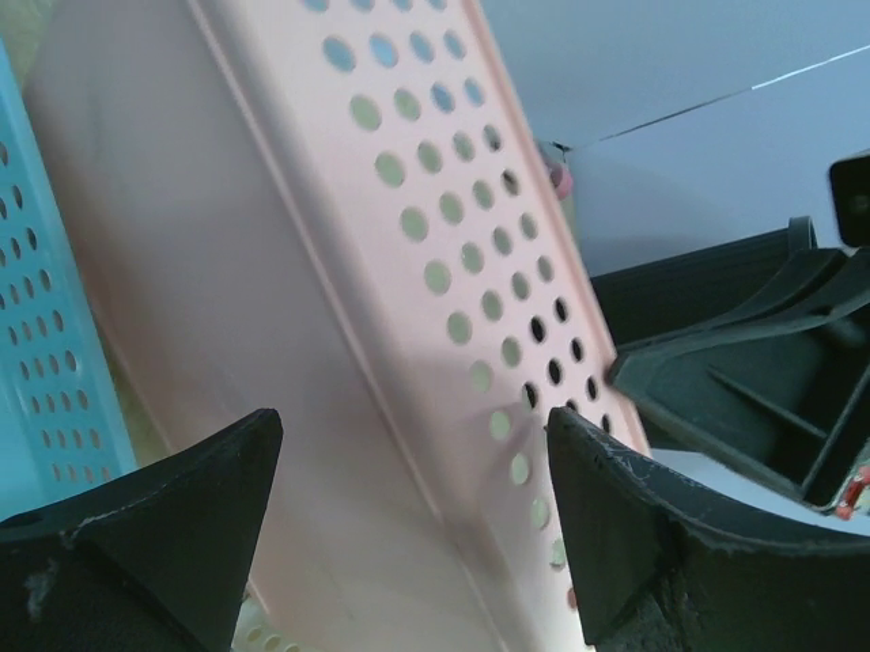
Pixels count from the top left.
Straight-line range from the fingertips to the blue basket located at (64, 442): 157 millimetres.
